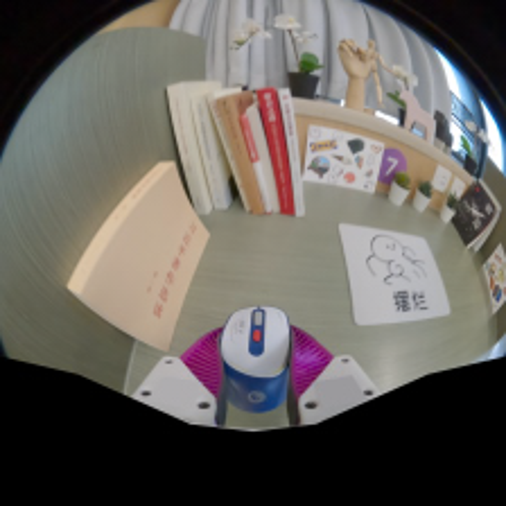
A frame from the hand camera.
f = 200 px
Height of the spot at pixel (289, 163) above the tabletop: 113 millimeters.
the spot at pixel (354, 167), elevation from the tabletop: 60 millimeters.
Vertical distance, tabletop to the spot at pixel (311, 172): 23 millimeters.
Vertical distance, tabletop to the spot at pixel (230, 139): 153 millimeters.
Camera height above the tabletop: 249 millimeters.
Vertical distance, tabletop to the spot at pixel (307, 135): 118 millimeters.
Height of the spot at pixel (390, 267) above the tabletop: 0 millimeters.
